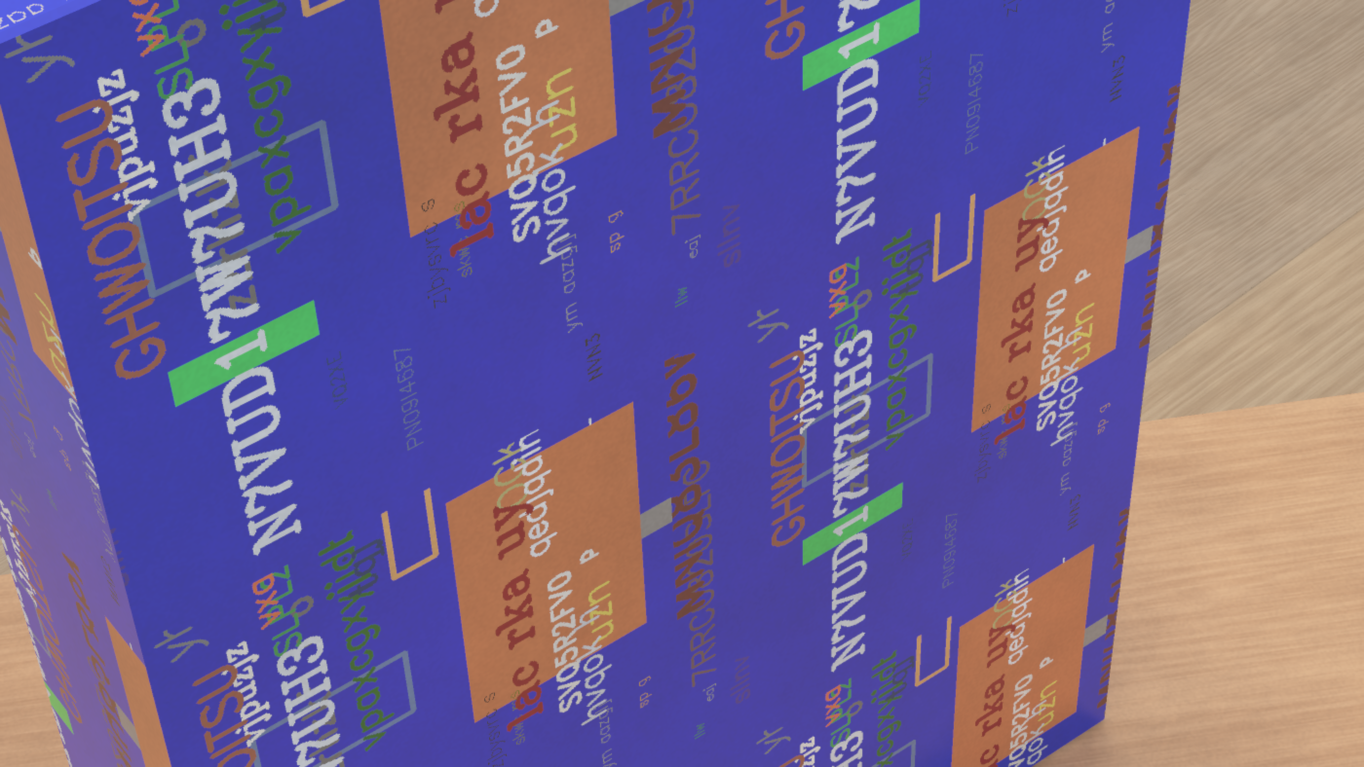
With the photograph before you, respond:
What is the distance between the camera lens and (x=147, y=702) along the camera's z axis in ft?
1.278

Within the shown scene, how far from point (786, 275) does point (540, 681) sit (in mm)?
76

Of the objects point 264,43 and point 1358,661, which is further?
point 1358,661

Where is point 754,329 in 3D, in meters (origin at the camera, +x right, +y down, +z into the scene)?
(0.011, -0.008, 0.421)

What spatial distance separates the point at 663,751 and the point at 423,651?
71mm

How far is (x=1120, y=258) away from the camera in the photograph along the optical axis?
1.553 feet

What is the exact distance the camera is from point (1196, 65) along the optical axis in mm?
2280

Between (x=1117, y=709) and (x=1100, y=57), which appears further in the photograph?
(x=1117, y=709)

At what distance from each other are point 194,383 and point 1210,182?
188.9 centimetres

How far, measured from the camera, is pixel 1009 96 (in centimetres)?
42.7

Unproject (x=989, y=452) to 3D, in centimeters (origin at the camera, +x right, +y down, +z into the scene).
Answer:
(5.3, 1.2, 48.3)

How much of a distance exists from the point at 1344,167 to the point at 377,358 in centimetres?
190.2

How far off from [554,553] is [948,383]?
0.079 metres

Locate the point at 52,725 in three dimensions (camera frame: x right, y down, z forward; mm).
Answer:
(-129, 70, 578)

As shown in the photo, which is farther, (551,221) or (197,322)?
(551,221)

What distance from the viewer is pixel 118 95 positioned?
0.321 meters

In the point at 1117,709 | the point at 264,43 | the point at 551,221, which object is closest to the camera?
the point at 264,43

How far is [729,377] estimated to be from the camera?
424 millimetres

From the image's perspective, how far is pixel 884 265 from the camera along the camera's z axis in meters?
0.432

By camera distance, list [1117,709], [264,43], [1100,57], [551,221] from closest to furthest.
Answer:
[264,43] → [551,221] → [1100,57] → [1117,709]

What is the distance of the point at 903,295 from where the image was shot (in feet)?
1.444

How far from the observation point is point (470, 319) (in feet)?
1.248
